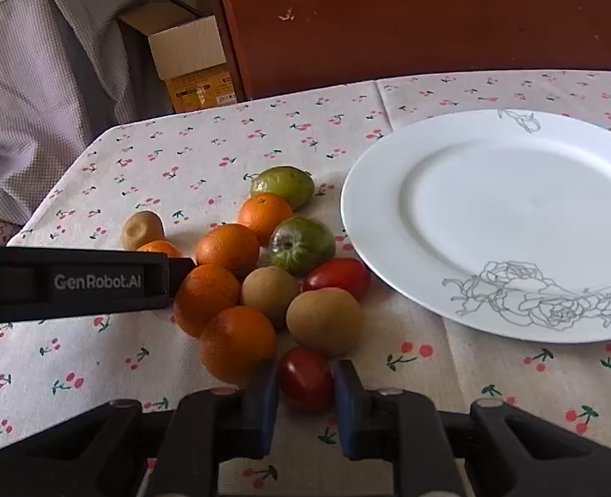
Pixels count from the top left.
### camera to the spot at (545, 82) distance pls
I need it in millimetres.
around 363 mm

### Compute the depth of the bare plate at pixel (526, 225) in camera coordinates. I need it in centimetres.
around 21.5 cm

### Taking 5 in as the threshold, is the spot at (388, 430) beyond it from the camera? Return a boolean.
false

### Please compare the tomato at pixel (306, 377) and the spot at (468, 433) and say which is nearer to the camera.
the spot at (468, 433)

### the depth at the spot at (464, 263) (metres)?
around 0.202 m

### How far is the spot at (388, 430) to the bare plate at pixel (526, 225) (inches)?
around 6.5 in

